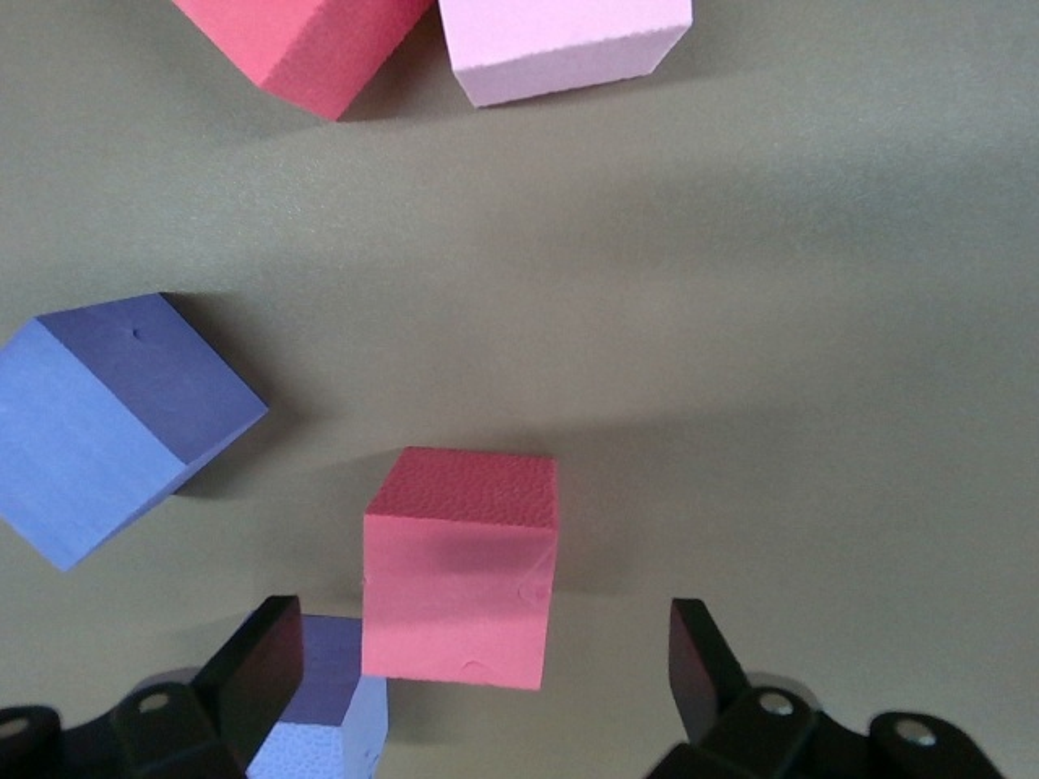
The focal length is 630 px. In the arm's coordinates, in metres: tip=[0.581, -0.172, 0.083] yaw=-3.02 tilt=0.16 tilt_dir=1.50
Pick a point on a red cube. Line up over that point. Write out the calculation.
Red cube: at (458, 567)
Going straight down, the gripper lands at: (494, 575)
Error right in the image ≈ -0.011 m
Error up in the image ≈ 0.002 m
Image right, in the arm's axes = (cos(yaw), sin(yaw)) = (cos(-3.02), sin(-3.02)) = (-0.993, -0.121)
Image up, in the arm's axes = (-sin(yaw), cos(yaw)) = (0.121, -0.993)
Move = error right × image right + error up × image up = -0.011 × (-0.993, -0.121) + 0.002 × (0.121, -0.993) = (0.011, -0.001) m
Target = tip + move = (0.581, -0.172) + (0.011, -0.001) = (0.592, -0.173) m
Distance to move = √(0.011² + (-0.001)²) = 0.011 m
Lined up to begin with (within 0.02 m)? 0.011 < 0.02, so yes
